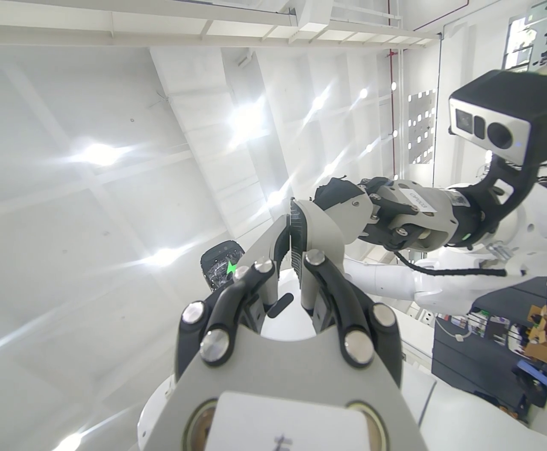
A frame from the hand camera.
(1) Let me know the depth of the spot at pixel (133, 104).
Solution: Maybe 2227mm.
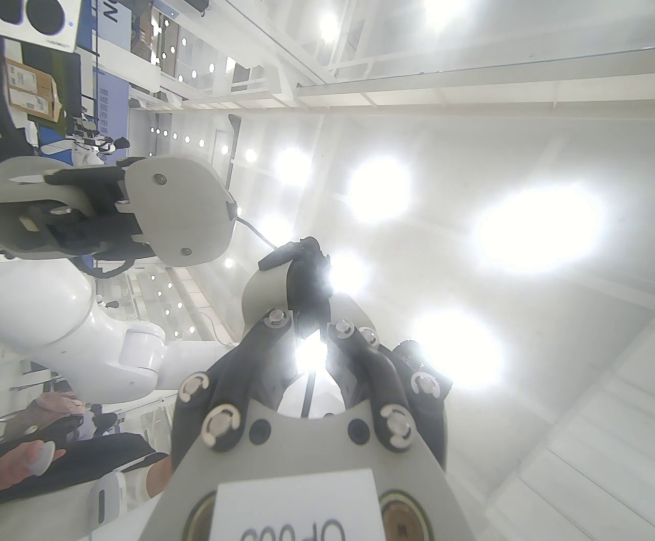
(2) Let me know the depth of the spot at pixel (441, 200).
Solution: Maybe 3826mm.
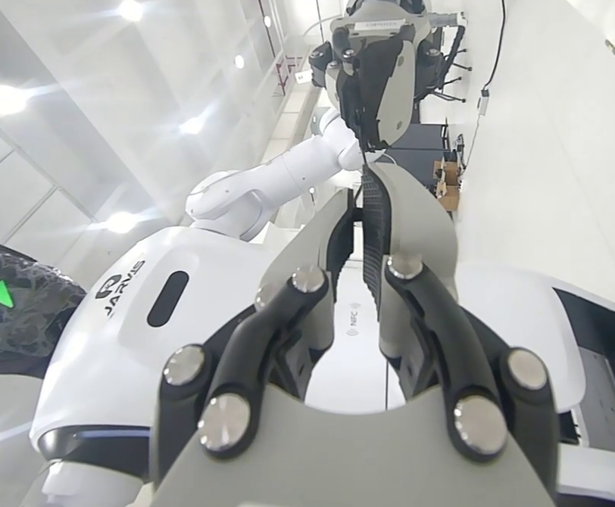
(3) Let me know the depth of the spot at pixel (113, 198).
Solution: Maybe 5239mm.
